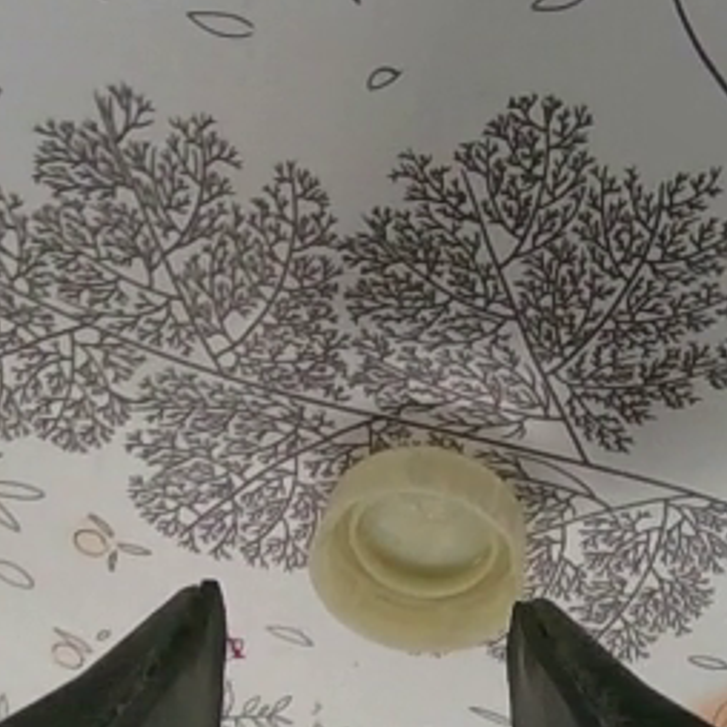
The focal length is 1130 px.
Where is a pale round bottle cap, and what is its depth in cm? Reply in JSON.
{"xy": [419, 539], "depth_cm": 16.6}
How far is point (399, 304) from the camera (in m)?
0.146
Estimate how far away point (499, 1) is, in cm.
12.2
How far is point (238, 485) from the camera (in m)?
0.169
